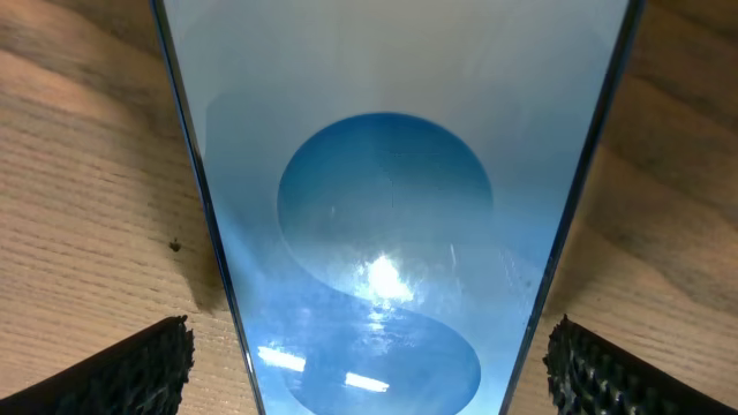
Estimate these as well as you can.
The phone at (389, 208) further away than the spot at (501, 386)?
No
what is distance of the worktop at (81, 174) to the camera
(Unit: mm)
85 millimetres from the camera.
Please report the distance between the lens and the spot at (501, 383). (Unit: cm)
Maybe 10.4 centimetres.
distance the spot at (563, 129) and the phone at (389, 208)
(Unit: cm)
About 3.6 centimetres apart.
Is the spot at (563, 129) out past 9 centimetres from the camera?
No
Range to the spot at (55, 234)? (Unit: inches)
The camera is 3.7 inches from the spot at (55, 234).
